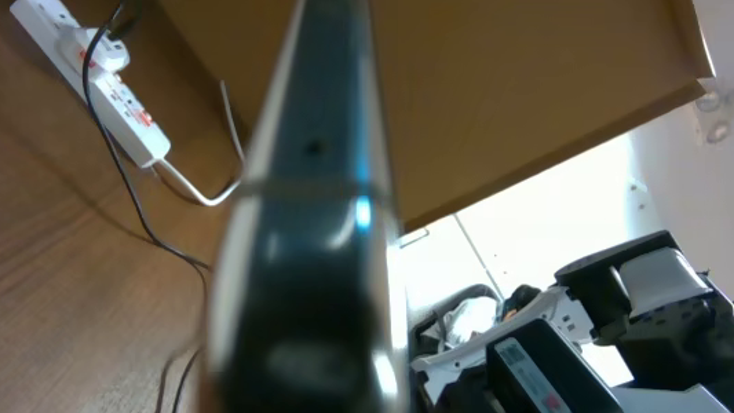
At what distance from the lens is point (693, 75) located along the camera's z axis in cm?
85.8

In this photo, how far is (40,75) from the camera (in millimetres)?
435

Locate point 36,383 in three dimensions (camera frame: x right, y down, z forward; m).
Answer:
(-0.222, 0.119, 0.280)

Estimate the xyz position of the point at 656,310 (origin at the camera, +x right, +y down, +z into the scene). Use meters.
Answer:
(0.184, 0.067, 0.291)

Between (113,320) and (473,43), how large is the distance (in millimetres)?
746

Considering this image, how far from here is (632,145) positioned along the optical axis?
2.932 meters

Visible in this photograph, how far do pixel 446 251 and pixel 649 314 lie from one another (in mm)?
2681

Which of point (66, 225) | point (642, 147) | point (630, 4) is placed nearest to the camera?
point (66, 225)

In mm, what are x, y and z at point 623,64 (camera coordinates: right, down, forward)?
(468, -260, 852)

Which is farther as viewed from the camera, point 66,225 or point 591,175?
point 591,175

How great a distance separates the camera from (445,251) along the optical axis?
293.4cm

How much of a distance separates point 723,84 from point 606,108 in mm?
2552

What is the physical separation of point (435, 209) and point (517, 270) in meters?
2.377

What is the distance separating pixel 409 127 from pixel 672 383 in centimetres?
71.5

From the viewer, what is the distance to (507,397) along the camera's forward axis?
0.165 metres

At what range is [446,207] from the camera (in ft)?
3.237

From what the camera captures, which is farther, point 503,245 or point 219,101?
point 503,245

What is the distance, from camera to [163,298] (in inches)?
17.02

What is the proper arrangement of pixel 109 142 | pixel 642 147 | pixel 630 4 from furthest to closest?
1. pixel 642 147
2. pixel 630 4
3. pixel 109 142

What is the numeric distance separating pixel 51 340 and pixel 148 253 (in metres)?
0.149

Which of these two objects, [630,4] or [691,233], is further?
[691,233]

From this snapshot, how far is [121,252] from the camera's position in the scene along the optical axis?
16.28 inches

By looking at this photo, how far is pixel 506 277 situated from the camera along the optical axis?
3048mm
